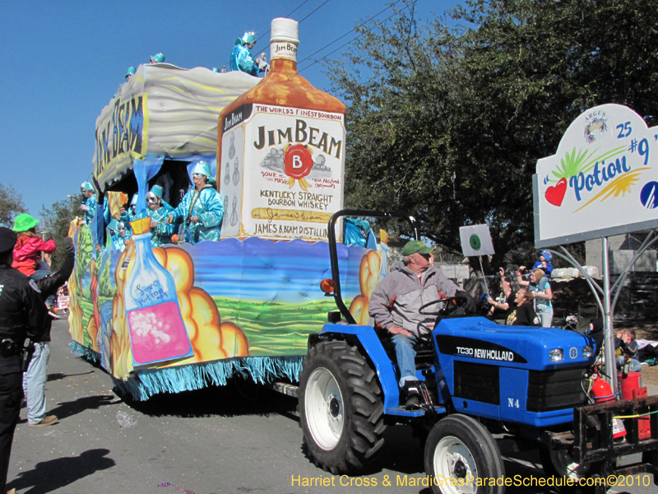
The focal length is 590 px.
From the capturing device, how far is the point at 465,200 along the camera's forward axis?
727 inches

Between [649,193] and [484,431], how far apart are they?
3.18 meters

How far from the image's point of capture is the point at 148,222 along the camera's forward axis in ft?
20.6

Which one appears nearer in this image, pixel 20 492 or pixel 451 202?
pixel 20 492

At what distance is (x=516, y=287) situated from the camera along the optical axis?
63.7 ft

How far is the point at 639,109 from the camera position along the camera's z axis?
12500mm

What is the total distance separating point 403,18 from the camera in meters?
18.1

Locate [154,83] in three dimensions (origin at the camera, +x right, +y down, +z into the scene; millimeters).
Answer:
(-2184, -2040, 7398)

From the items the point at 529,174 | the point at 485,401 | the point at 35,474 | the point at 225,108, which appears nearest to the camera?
the point at 485,401

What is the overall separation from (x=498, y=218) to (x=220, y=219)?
609 inches

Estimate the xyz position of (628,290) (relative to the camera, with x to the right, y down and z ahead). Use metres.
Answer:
(9.58, 1.38, 18.92)

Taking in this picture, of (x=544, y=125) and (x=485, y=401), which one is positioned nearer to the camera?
(x=485, y=401)

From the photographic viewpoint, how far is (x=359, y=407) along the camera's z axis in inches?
173

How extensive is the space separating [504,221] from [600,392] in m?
18.0

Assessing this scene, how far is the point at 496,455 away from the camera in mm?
3455

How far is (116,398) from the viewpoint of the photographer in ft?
24.9

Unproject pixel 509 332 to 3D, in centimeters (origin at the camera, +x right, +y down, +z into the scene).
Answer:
(115, 54, 377)

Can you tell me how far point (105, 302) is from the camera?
7.31 m

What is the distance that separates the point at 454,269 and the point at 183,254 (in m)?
30.7

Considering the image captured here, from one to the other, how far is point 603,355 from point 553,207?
1.95 m

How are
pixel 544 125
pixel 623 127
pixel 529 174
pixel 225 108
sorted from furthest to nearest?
pixel 529 174 → pixel 544 125 → pixel 225 108 → pixel 623 127

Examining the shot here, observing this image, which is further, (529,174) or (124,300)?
(529,174)

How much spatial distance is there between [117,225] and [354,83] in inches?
478
